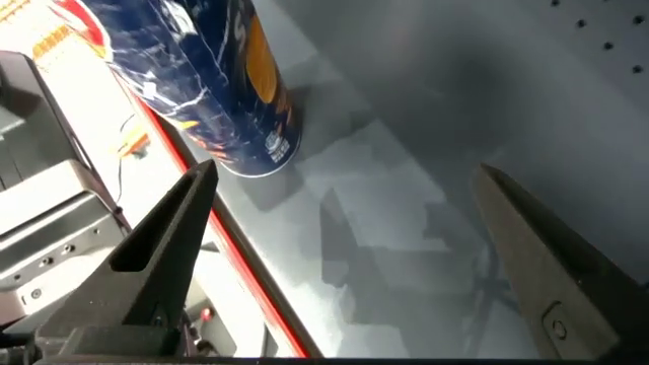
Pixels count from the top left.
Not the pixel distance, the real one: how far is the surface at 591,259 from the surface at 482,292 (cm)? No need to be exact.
Approx. 16 centimeters.
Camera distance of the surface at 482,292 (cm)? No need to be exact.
Approx. 22 centimeters.
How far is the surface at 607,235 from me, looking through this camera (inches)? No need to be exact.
Approx. 8 inches.
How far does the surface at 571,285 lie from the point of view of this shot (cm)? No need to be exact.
Approx. 7 centimeters.
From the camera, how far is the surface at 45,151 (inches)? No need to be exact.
Approx. 17 inches.
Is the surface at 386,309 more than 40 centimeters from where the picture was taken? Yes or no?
No.
